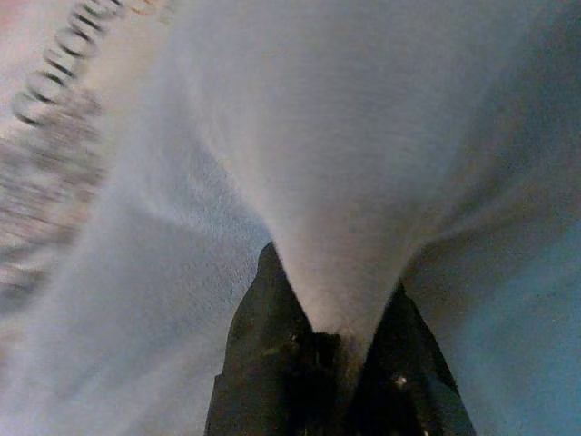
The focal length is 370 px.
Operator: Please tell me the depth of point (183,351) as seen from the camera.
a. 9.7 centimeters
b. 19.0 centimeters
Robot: a.
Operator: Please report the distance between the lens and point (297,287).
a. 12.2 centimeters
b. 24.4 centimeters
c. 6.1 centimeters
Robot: c.
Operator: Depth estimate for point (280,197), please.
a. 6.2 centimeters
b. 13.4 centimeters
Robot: a.
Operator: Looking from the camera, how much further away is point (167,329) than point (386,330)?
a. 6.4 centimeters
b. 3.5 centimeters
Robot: b.
